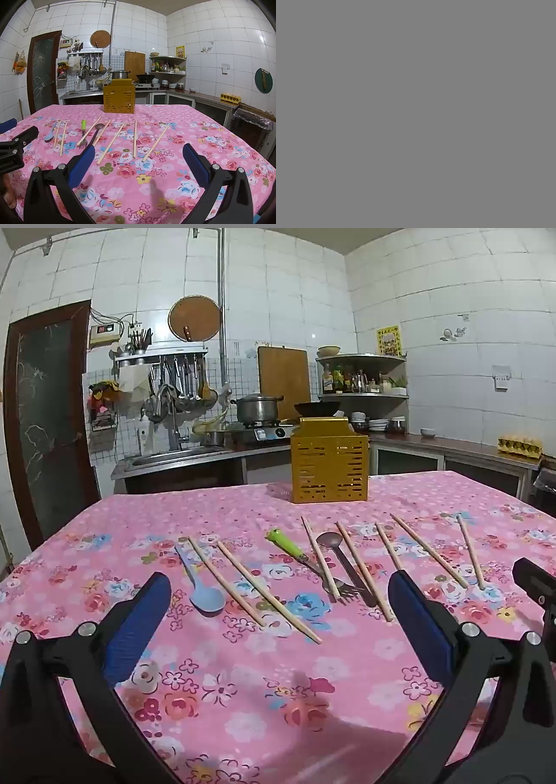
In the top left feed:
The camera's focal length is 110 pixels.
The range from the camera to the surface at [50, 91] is 1.27 m.
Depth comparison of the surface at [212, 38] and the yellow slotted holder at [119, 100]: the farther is the surface at [212, 38].
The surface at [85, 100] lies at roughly 1.17 m from the camera.
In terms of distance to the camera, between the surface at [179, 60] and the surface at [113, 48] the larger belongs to the surface at [179, 60].
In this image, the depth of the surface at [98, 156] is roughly 0.21 m.
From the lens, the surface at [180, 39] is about 1.73 m away.
